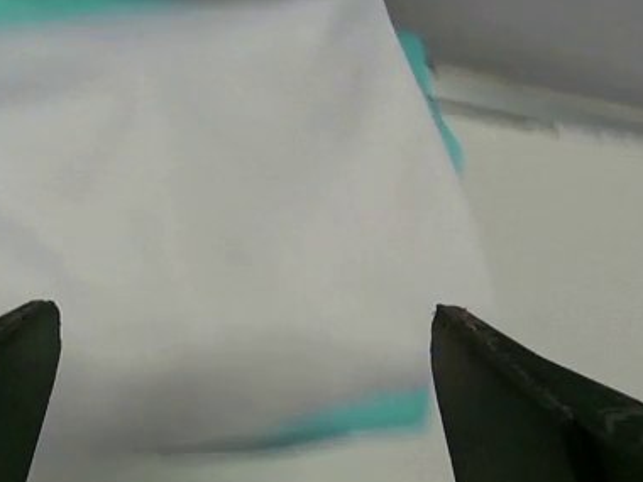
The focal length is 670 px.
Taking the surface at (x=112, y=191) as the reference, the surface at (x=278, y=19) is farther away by 3.9 cm.
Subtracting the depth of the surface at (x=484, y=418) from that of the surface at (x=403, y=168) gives 18.1 cm.
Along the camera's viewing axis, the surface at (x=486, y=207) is 45.7 cm out.
